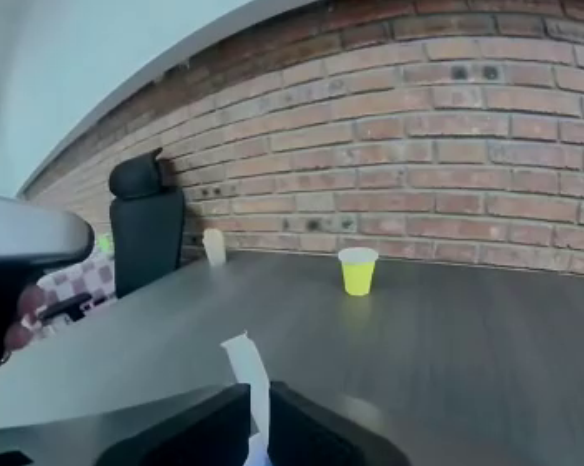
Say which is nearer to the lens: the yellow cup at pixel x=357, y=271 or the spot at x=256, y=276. the yellow cup at pixel x=357, y=271
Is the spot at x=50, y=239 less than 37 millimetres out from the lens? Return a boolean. false
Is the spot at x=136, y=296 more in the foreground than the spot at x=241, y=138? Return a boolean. true
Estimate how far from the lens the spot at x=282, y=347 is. 340 millimetres
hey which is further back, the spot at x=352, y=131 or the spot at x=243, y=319 the spot at x=352, y=131
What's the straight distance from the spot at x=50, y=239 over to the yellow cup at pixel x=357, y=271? 433 millimetres
